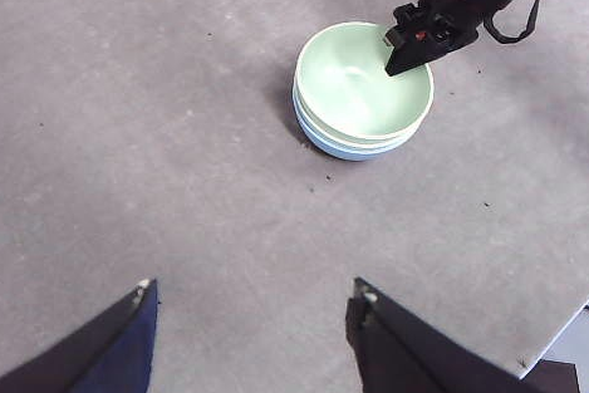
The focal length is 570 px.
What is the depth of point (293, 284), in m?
0.537
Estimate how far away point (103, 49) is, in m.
0.673
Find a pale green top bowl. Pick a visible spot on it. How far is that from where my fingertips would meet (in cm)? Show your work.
Where the fingertips would meet: pixel (253, 299), depth ≈ 13.3 cm
Pale green top bowl: pixel (347, 92), depth ≈ 62.6 cm
Ahead = object depth - fingertip depth = 62.6 - 13.3 = 49.3 cm
Right of the fingertips ≈ 10.2 cm
Down from the fingertips ≈ -12.8 cm
Total distance = √(ahead² + right² + down²) = √(49.3² + 10.2² + (-12.8)²) = 51.9 cm
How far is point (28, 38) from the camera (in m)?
0.674
